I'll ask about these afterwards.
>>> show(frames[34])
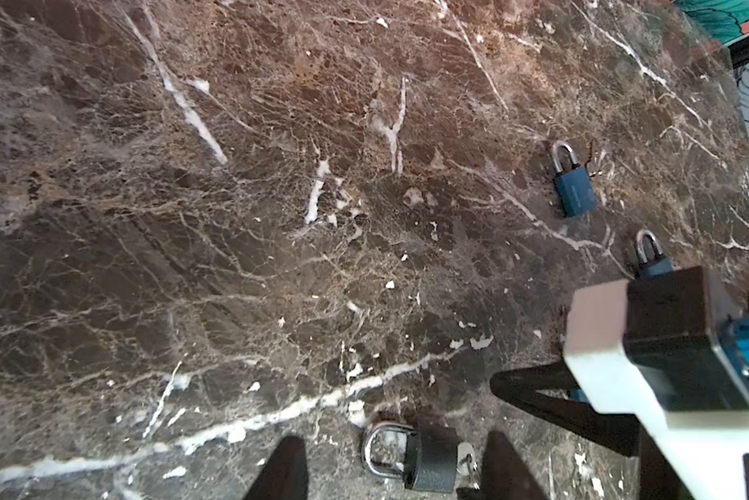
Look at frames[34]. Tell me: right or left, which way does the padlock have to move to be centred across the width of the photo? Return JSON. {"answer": "left"}
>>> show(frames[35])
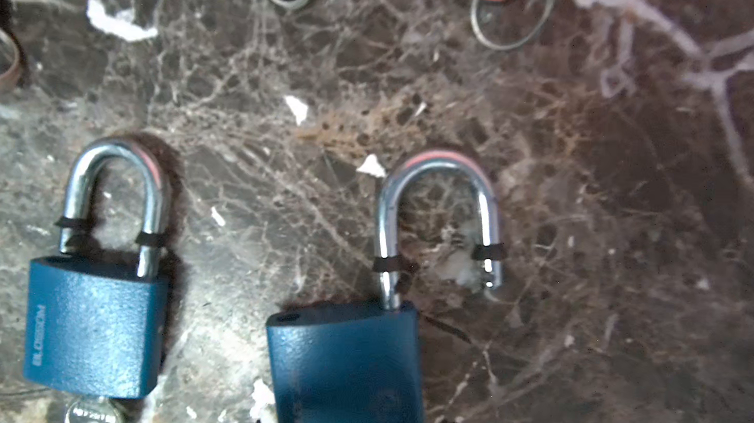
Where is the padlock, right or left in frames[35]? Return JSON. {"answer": "left"}
